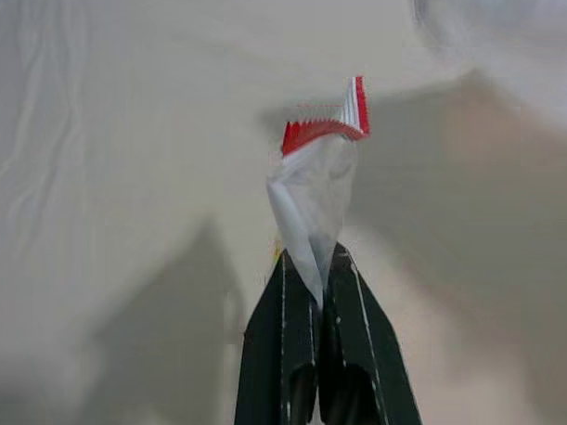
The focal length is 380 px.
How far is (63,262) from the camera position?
0.827ft

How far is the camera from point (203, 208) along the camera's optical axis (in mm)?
279

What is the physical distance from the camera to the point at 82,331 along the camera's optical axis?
0.729 ft

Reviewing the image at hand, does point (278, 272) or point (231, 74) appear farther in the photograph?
point (231, 74)

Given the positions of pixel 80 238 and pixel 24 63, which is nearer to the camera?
pixel 80 238

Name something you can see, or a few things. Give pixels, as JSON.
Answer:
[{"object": "crumpled clear wrapper", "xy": [315, 187]}]

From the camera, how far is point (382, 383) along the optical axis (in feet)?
0.20

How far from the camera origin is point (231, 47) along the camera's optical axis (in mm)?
422

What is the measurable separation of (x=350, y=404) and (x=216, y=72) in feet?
1.24

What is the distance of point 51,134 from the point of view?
1.083ft

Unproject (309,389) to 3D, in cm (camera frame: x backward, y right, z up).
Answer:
(-6.5, 0.4, -3.0)

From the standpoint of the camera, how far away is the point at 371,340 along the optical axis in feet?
0.22

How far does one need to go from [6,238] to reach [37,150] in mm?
90

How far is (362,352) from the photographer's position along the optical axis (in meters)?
0.07

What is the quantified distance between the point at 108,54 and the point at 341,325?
44.4 centimetres

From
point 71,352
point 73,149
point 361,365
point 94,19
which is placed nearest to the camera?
point 361,365

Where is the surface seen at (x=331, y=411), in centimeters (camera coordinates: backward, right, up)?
(-7.0, 0.9, -3.7)
